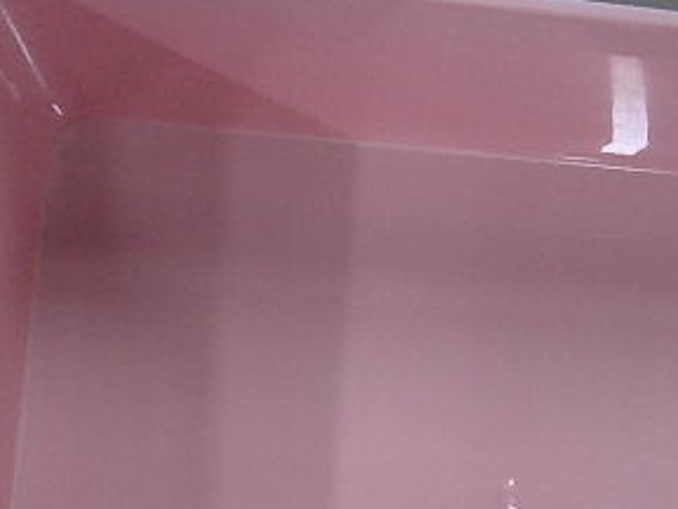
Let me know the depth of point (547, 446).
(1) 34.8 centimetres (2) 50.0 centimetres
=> (1)
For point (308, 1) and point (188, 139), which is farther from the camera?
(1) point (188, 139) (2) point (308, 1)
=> (1)
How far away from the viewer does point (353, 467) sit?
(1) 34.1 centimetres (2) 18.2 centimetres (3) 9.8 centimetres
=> (1)
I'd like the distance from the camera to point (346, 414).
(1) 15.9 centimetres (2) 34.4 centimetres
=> (2)
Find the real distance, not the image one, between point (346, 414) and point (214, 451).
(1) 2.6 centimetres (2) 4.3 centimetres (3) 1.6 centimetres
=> (2)
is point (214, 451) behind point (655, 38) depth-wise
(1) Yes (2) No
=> (1)
